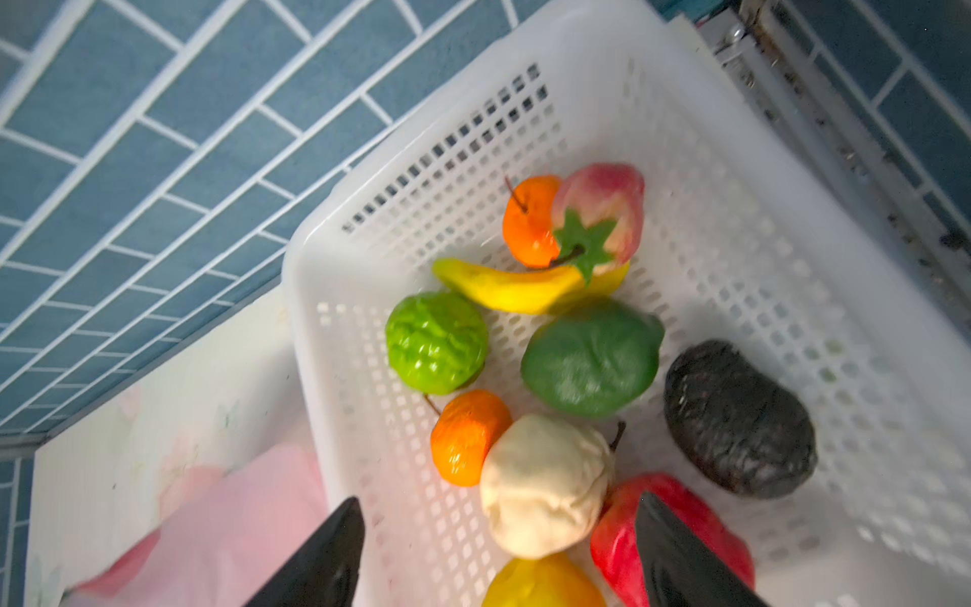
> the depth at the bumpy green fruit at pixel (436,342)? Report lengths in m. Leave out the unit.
0.225
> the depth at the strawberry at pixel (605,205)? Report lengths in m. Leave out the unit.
0.179
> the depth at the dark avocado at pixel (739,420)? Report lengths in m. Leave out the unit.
0.165
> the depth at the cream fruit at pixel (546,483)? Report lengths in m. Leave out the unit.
0.180
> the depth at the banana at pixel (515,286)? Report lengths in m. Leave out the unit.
0.243
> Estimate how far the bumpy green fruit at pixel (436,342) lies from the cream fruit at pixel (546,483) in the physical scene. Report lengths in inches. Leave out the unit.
4.1
